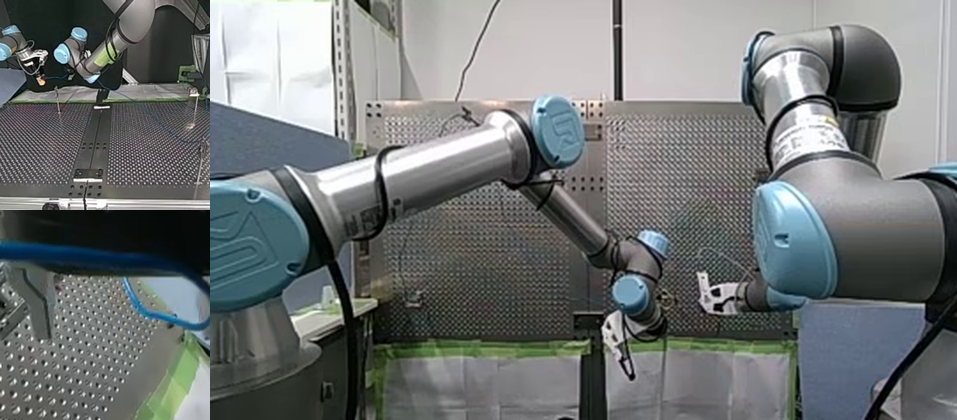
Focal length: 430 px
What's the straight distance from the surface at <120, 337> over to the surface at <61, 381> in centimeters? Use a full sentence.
Measured point to point, the surface at <120, 337> and the surface at <61, 381> are 14.9 cm apart.
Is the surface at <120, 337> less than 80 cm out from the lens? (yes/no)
yes
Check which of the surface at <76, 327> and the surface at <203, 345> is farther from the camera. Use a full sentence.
Of the pair the surface at <76, 327> and the surface at <203, 345>, the one farther out is the surface at <203, 345>.
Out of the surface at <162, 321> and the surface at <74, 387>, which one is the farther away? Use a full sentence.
Given the surface at <162, 321> and the surface at <74, 387>, the farther one from the lens is the surface at <162, 321>.
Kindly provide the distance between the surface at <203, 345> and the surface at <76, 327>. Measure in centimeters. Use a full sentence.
As the crow flies, the surface at <203, 345> to the surface at <76, 327> is 30.3 cm.
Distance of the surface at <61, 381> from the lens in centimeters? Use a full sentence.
The camera is separated from the surface at <61, 381> by 44.0 cm.
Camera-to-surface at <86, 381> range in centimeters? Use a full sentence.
Measured from the camera, the surface at <86, 381> is 46.9 cm away.
